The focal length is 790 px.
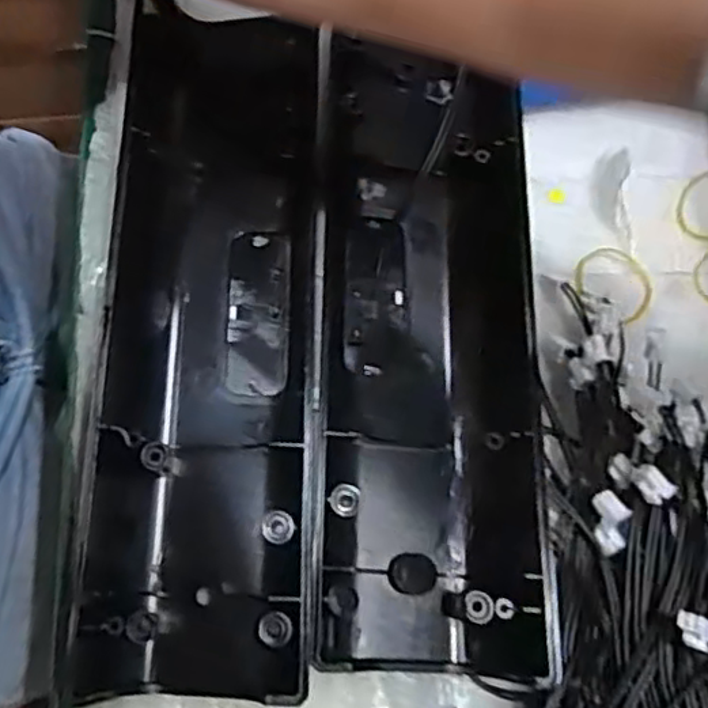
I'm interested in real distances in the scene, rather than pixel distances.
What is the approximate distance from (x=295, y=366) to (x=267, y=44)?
5.07 inches

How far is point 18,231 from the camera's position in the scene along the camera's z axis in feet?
1.539

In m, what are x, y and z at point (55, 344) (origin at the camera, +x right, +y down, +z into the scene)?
(-0.196, -0.006, 0.509)

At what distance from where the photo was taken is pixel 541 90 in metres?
0.322

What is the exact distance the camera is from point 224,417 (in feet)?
0.890

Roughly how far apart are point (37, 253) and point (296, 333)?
262 mm

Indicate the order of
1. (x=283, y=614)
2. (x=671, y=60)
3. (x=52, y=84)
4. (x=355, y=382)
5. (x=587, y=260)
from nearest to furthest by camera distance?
(x=671, y=60)
(x=283, y=614)
(x=355, y=382)
(x=587, y=260)
(x=52, y=84)

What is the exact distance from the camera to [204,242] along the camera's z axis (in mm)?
284

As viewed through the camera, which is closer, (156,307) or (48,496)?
(156,307)

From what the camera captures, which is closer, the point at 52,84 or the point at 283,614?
the point at 283,614

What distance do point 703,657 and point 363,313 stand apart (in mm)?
143

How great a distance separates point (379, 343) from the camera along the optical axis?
0.284 meters

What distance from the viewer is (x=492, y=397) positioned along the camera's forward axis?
308 mm

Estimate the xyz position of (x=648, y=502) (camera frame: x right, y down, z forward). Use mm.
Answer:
(86, 43, 245)

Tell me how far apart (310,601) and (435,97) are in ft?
0.649

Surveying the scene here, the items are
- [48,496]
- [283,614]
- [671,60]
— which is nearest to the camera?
[671,60]

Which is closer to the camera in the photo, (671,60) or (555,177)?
(671,60)

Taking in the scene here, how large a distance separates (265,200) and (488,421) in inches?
4.62

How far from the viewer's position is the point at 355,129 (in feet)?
0.992

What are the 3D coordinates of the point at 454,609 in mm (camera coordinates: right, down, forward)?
(31, 80, 261)

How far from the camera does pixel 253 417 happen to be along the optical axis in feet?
0.890

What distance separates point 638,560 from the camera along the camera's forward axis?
0.248 metres

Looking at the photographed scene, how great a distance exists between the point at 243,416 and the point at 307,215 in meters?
0.080
